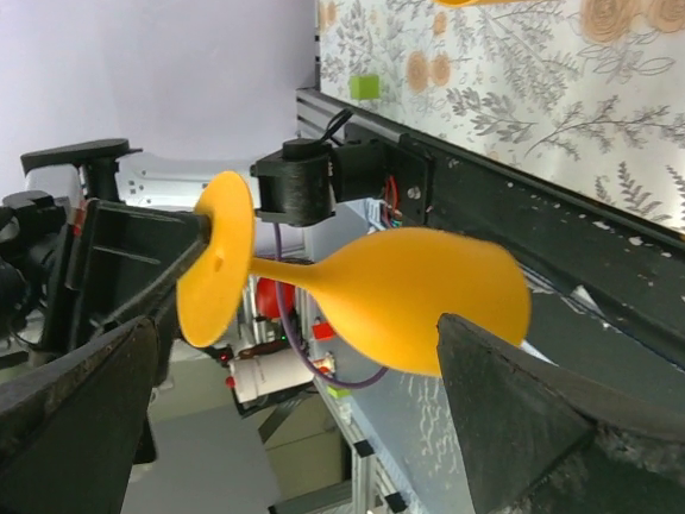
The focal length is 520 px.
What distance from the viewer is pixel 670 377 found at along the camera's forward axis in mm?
321

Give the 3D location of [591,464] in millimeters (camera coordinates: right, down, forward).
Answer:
(33, 28, 72)

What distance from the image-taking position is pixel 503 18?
1.291 ft

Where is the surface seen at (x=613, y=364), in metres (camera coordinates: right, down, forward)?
(0.180, 0.072, 0.358)

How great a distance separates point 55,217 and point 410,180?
1.113ft

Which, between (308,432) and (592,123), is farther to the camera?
(308,432)

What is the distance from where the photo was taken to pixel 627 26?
0.31m

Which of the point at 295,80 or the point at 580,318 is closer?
the point at 580,318

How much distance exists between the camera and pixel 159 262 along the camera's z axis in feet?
0.81

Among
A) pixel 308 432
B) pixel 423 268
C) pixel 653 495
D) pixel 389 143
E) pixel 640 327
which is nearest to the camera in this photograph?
pixel 653 495

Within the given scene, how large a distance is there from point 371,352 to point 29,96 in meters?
0.68

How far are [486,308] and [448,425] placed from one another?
36.4 centimetres

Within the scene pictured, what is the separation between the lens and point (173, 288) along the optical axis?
0.815 ft

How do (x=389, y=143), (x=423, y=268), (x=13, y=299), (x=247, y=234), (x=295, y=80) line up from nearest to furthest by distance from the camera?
1. (x=247, y=234)
2. (x=423, y=268)
3. (x=13, y=299)
4. (x=389, y=143)
5. (x=295, y=80)

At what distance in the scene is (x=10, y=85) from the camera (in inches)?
26.28

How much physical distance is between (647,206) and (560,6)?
142 millimetres

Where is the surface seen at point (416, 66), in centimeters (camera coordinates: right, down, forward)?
(7.2, -18.7, 51.1)

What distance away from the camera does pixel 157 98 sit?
2.472 ft

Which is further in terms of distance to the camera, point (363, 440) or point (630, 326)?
point (363, 440)

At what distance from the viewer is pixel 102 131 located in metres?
0.74

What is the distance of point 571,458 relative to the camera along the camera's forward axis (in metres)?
0.08

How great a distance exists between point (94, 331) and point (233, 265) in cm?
12.0

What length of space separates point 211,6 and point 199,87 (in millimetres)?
116
